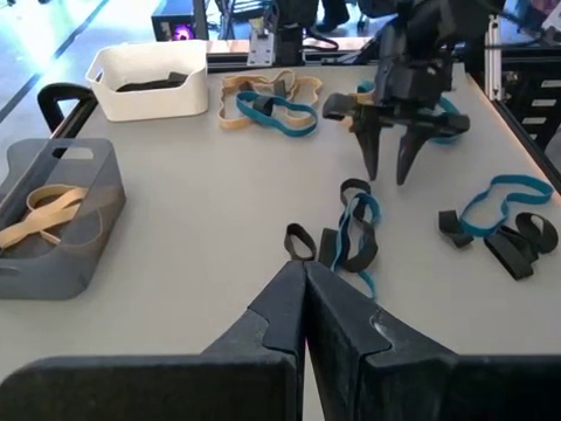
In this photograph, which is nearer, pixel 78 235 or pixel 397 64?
pixel 78 235

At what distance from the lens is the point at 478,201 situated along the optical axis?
1.609 ft

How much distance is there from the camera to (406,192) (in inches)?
19.95

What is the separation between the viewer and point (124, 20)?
3400 millimetres

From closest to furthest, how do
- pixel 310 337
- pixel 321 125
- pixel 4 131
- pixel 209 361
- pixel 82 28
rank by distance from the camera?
pixel 209 361, pixel 310 337, pixel 321 125, pixel 4 131, pixel 82 28

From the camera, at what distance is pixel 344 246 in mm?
432

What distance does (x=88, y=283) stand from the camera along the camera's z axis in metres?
0.408

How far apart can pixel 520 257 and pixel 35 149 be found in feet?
1.934

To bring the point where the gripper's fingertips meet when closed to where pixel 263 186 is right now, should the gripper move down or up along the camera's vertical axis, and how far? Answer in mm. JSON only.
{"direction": "up", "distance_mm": 53}

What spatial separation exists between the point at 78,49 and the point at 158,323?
332.5cm

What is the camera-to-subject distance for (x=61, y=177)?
502 mm

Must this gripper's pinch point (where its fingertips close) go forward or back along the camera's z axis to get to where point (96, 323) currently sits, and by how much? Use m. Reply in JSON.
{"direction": "forward", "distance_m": 0.266}

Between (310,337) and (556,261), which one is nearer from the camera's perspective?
(310,337)

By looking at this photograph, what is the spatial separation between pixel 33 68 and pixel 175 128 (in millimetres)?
2873

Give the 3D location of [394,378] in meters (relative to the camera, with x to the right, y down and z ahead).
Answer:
(0.014, 0.021, 0.048)

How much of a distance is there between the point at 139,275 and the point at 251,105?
35.3cm

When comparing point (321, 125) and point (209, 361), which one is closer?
point (209, 361)

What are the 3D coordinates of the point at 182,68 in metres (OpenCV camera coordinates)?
(-0.188, -0.272, 0.718)

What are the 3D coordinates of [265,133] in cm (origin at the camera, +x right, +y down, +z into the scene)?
(-2.4, -12.3, 61.1)

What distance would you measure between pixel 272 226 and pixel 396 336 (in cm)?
40.4

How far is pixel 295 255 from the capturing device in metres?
0.432

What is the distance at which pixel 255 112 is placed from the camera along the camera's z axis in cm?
61.2

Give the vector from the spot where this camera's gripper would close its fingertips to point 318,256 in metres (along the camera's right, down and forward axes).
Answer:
(0.036, 0.032, 0.318)

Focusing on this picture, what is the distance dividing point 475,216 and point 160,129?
48.7cm

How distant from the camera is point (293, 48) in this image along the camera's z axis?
739 millimetres

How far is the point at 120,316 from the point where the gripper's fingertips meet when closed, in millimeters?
333

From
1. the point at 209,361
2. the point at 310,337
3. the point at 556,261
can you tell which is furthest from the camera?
the point at 556,261
